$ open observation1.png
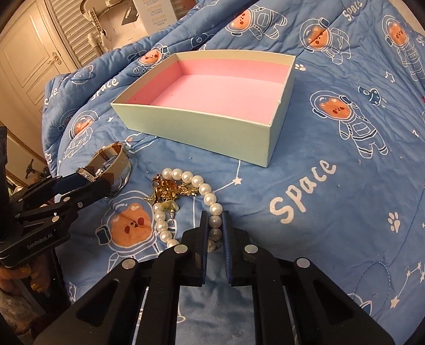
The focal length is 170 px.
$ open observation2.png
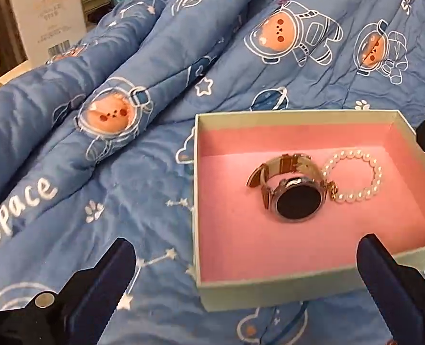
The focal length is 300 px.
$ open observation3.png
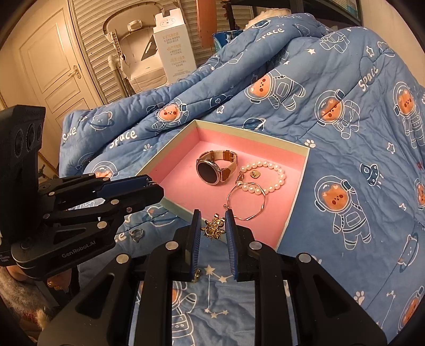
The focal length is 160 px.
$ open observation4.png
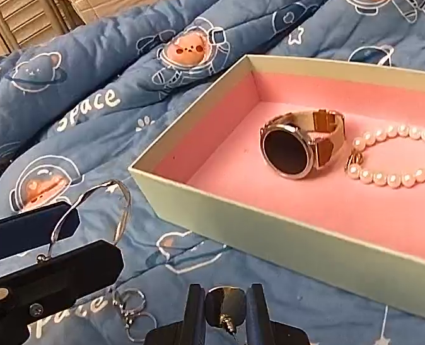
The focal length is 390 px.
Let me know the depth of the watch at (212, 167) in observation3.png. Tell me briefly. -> It's roughly 0.219 meters from the lens.
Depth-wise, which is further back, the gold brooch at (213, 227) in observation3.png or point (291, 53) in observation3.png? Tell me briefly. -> Point (291, 53) in observation3.png is deeper.
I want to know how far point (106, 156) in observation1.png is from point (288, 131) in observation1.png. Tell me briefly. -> Best guess: 0.210 meters.
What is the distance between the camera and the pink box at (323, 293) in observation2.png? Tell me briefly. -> Depth: 0.171 meters.
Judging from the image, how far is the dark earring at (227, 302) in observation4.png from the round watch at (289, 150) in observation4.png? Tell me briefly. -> 0.156 meters
